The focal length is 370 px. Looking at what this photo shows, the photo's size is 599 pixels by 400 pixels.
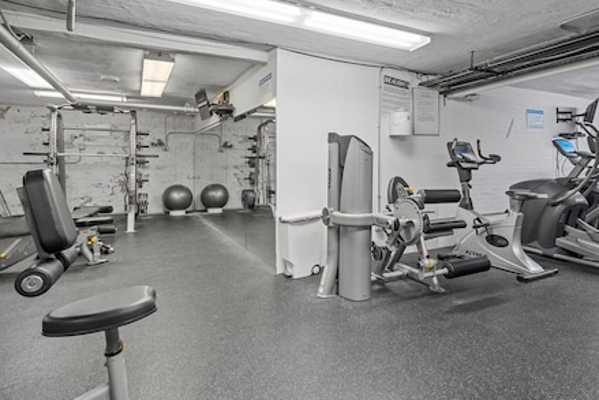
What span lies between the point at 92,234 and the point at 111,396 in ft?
12.2

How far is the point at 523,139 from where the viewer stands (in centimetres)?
552

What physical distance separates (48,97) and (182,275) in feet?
16.6

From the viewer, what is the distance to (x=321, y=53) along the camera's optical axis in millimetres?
3965

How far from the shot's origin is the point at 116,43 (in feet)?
11.7

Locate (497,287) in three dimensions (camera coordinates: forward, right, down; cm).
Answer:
(338, 192, 84)

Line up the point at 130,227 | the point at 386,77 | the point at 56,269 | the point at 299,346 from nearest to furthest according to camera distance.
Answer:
the point at 56,269 → the point at 299,346 → the point at 386,77 → the point at 130,227

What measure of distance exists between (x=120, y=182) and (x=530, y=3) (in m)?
8.54

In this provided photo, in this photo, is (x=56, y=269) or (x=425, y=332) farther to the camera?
(x=425, y=332)

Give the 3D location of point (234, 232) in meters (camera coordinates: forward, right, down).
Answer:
(6.66, -1.08, 0.54)

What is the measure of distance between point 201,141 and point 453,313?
7386mm

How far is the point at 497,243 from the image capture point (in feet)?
12.3

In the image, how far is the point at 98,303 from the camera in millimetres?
1521

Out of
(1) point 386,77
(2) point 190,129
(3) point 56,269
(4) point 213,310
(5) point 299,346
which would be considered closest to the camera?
(3) point 56,269

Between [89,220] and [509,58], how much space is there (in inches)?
219

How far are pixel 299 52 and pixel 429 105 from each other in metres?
2.00

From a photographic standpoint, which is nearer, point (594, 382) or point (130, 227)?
point (594, 382)

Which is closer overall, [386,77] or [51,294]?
[51,294]

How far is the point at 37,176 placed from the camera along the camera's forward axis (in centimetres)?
145

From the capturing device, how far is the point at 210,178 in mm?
8937

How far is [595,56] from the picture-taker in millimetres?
3260

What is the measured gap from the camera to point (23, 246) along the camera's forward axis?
4.86 m

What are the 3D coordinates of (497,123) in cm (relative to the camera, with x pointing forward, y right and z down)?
(530, 310, -120)
